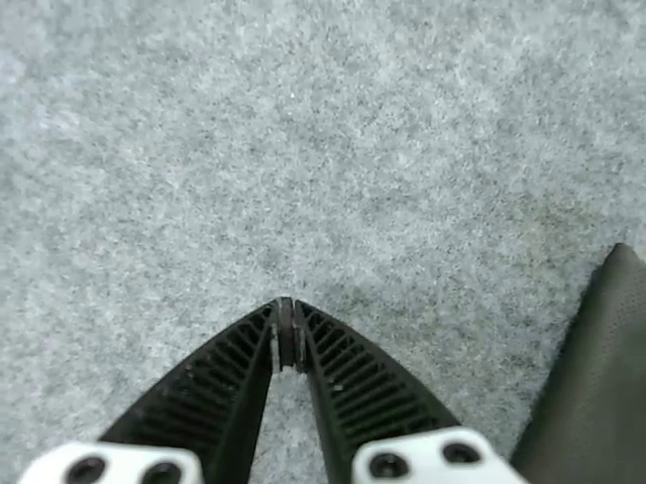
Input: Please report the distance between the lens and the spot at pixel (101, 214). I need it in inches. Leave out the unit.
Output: 5.6
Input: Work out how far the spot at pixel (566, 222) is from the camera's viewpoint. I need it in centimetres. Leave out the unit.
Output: 15.1
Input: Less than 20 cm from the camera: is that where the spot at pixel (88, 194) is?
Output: yes
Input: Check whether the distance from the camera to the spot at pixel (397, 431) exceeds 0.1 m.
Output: no
